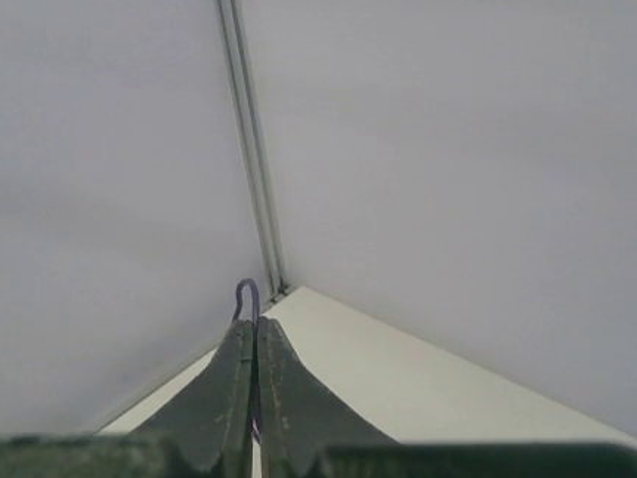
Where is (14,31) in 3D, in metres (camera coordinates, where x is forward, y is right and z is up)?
(0.671, -0.369, 0.251)

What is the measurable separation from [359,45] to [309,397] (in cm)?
74.2

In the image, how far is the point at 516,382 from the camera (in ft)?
2.829

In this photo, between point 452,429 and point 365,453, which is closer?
point 365,453

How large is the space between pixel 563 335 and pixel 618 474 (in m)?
0.802

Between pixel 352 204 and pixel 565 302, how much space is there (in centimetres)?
34.0

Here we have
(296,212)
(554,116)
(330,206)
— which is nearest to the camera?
(554,116)

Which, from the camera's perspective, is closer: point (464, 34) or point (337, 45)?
point (464, 34)

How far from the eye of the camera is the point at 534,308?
2.572 ft

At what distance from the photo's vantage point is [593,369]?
762 mm

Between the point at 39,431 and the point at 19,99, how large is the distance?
19.99 inches

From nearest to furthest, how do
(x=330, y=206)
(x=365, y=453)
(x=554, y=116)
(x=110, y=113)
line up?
(x=365, y=453) → (x=554, y=116) → (x=110, y=113) → (x=330, y=206)

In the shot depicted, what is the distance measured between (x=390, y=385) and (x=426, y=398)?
57mm

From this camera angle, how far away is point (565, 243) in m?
0.710

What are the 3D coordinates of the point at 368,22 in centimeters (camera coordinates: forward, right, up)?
(75.3, 6.2, 27.4)

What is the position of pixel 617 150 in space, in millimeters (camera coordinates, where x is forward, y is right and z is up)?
(623, 303, 90)

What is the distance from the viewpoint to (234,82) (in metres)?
0.941

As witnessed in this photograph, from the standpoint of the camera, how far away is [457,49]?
69.0cm

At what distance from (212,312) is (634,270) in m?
0.683

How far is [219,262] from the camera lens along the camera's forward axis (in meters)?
1.039

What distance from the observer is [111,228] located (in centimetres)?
85.1

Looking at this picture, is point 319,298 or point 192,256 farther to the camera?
point 319,298

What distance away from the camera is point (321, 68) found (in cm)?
84.2
